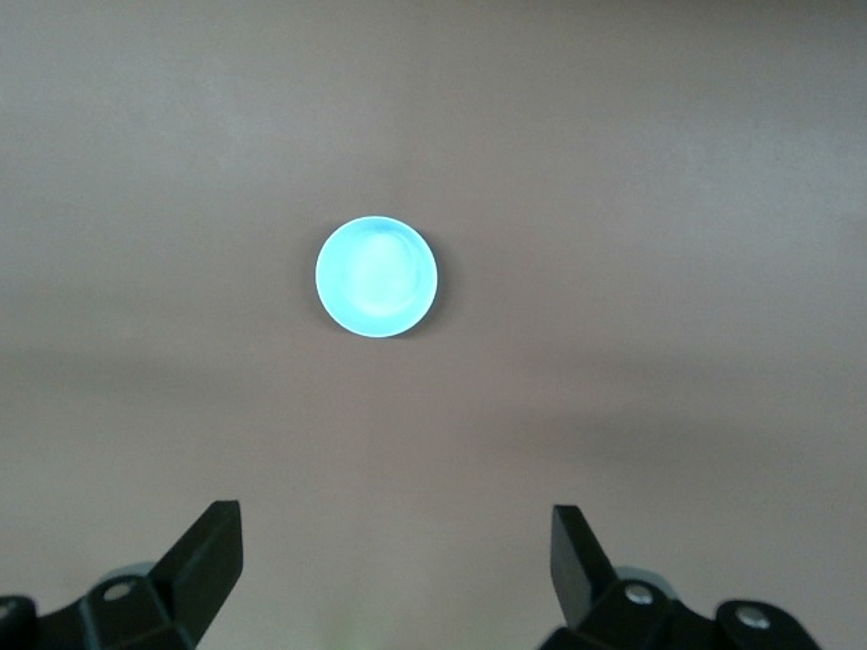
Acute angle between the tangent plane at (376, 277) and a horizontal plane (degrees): 2°
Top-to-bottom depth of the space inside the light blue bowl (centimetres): 2.7 centimeters
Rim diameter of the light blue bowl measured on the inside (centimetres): 11.2 centimeters
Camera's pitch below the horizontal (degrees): 78°
